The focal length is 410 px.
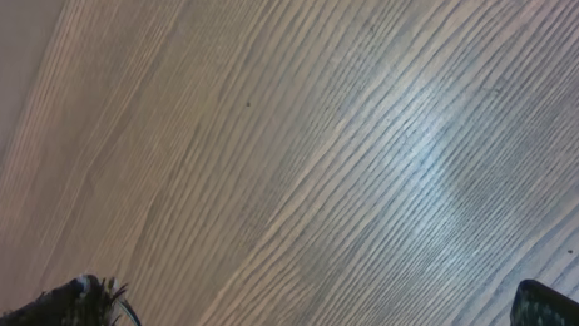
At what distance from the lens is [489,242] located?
285 millimetres

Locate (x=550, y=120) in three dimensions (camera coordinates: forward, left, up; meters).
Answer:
(0.262, -0.177, 0.028)

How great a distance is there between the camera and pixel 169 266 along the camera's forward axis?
0.438m

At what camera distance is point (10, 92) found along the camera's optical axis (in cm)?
53.7

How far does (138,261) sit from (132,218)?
47mm

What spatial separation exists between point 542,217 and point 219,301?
29.6 cm

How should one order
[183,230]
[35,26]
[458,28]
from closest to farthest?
[458,28] → [183,230] → [35,26]

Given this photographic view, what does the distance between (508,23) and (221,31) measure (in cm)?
25.1

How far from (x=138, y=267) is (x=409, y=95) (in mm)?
343

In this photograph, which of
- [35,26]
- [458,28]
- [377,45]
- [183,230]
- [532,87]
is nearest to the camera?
[532,87]

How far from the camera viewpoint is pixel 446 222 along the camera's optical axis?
0.299 metres

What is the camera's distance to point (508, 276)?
281 mm

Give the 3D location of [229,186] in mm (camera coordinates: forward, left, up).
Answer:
(396, 56, -22)

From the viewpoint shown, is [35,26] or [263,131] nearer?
[263,131]

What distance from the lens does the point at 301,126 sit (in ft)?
1.163

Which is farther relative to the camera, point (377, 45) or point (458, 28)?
point (377, 45)

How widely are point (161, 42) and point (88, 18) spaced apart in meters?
0.122

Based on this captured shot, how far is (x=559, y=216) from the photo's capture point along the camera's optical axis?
263 millimetres

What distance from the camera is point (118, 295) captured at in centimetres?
47.9

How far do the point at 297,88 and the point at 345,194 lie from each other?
0.101 m

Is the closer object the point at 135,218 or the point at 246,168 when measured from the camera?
the point at 246,168

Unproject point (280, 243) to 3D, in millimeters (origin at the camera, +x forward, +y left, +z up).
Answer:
(371, 8, -73)

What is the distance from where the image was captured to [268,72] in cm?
36.8
